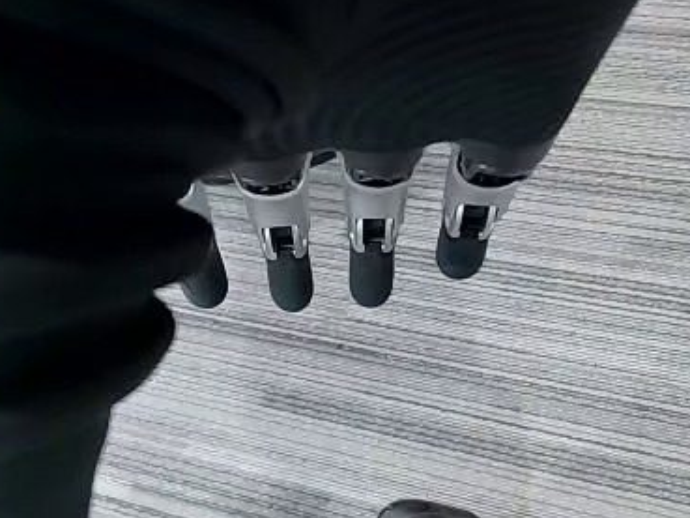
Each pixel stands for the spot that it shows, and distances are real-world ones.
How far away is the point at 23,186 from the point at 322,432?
1.879ft

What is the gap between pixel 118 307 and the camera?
0.200 feet

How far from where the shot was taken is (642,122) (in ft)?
2.116

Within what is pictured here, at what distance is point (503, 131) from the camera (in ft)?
0.347

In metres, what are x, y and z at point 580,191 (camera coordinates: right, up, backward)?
(0.244, 0.068, -0.628)

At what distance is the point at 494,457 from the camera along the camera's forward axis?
55.9cm

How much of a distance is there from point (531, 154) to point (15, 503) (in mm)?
109

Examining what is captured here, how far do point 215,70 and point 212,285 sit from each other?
173mm

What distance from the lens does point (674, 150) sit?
2.068ft

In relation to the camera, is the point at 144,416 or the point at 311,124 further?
the point at 144,416

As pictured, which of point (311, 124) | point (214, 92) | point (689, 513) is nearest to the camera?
point (214, 92)

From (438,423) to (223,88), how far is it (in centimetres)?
55.2

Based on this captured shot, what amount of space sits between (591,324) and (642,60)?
298mm

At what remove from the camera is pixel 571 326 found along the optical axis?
587 mm

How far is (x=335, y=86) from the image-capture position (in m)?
0.078

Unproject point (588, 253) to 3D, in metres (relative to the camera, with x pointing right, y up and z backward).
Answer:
(0.246, 0.005, -0.607)

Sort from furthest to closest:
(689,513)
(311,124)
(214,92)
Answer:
(689,513) > (311,124) > (214,92)

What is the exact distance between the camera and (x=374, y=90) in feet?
0.266

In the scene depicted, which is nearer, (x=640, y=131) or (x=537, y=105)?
(x=537, y=105)

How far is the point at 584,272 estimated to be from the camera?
60.2 cm

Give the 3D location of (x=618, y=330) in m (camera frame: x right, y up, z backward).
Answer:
(0.267, -0.070, -0.580)

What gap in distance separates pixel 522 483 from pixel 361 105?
0.547 meters

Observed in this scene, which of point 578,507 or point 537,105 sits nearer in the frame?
point 537,105
